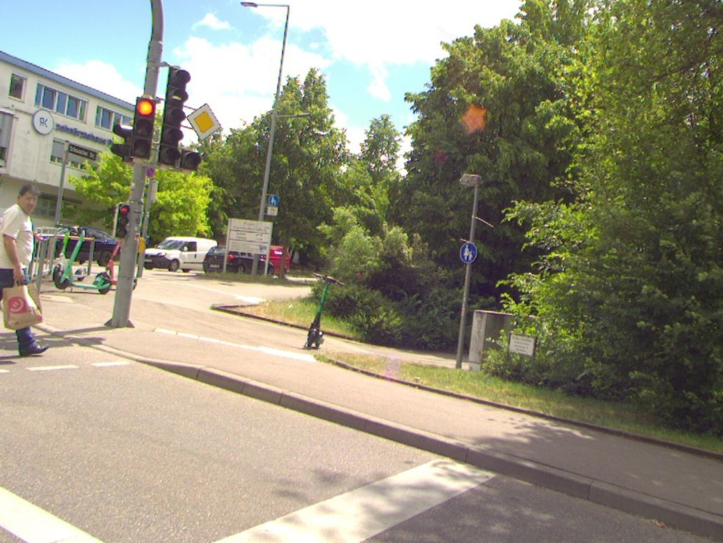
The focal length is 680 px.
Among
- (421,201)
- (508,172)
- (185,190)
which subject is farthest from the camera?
(185,190)

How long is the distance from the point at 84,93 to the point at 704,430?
4565cm

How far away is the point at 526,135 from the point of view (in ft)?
73.6

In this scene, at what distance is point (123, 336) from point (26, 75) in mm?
38863

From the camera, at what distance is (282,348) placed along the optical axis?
11103 millimetres

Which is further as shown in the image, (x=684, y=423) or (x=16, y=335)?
(x=684, y=423)

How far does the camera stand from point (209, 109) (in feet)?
34.0

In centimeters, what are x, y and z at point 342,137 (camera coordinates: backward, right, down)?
(-2695, -71, -515)

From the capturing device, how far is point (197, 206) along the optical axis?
46025mm

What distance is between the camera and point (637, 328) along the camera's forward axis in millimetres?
7959

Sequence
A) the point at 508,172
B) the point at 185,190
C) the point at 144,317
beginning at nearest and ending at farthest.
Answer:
the point at 144,317
the point at 508,172
the point at 185,190

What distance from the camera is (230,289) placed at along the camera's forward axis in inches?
817

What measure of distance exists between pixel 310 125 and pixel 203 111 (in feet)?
48.6

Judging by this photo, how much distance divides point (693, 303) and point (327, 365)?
15.6 ft

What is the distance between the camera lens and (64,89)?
4431 cm

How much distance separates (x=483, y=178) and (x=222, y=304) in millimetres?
9590

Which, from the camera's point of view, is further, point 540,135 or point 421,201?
point 421,201

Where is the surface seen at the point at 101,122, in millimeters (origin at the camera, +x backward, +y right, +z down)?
(-47312, -17598, -9747)

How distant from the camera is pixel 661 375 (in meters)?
7.97

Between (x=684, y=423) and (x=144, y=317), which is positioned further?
(x=144, y=317)

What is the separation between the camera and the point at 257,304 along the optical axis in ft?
60.1

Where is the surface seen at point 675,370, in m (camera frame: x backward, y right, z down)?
(-7.67, 3.65, 1.11)

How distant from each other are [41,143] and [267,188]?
24323 millimetres
